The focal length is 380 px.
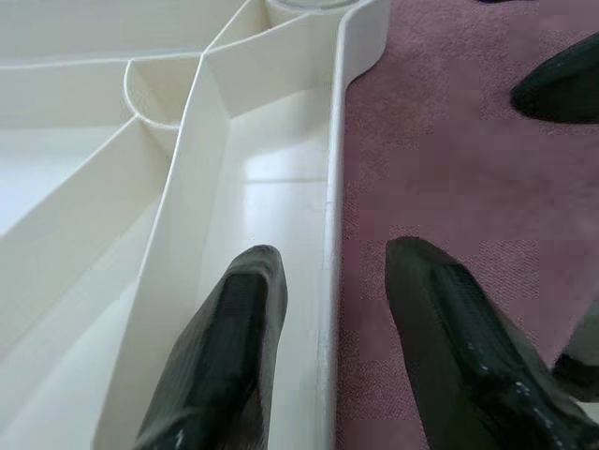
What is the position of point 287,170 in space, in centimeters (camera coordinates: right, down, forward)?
(-0.8, -2.3, 17.4)

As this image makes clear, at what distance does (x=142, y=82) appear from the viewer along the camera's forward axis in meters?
0.180

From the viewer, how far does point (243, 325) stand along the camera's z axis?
0.064 metres

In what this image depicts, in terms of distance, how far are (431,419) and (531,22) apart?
202 mm

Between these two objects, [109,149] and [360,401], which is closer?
[360,401]

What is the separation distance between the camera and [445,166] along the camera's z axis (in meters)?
0.158

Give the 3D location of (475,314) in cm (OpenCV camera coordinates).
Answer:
(2.9, 1.6, 6.4)

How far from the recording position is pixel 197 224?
0.156 m

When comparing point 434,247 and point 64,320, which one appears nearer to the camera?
point 434,247

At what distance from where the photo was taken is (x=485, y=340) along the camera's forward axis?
0.197ft

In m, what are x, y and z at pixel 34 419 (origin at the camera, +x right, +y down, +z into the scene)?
(-0.093, 0.069, 0.131)

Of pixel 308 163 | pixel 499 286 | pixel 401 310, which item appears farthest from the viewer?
pixel 308 163

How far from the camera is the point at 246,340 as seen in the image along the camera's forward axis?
0.062 meters

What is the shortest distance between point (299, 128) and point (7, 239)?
0.126 m

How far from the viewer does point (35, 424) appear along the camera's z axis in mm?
130

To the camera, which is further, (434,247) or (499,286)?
(499,286)

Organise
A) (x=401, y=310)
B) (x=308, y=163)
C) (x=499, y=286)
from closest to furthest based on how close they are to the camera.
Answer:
(x=401, y=310), (x=499, y=286), (x=308, y=163)

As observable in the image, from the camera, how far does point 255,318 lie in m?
0.066

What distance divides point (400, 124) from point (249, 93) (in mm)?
76

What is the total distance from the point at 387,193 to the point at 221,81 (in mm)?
97

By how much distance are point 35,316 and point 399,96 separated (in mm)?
182

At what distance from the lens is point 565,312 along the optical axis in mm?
122

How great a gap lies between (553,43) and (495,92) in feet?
0.130
